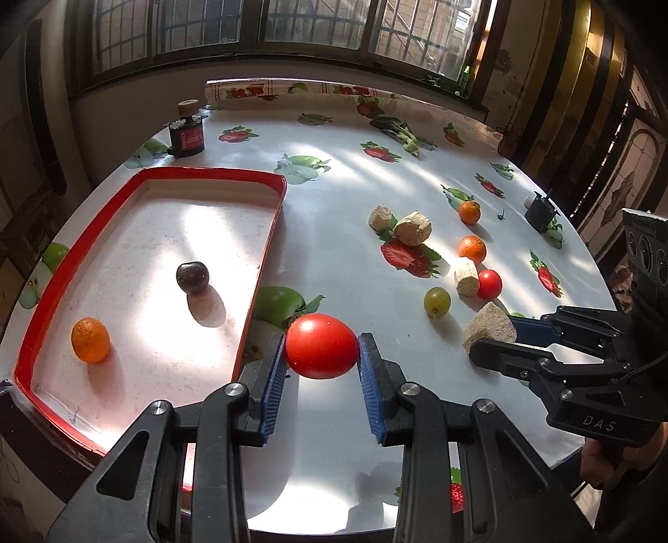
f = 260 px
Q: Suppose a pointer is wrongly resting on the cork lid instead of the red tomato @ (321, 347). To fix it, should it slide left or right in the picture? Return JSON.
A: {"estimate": "right"}
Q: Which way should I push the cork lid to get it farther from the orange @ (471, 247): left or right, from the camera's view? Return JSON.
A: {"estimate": "left"}
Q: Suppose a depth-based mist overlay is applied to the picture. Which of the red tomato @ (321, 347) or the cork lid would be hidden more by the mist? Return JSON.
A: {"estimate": "the cork lid"}
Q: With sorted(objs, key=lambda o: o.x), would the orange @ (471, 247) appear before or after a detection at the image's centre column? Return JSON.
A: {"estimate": "after"}
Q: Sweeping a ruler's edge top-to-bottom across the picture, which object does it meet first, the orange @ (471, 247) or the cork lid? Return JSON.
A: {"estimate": "the cork lid"}
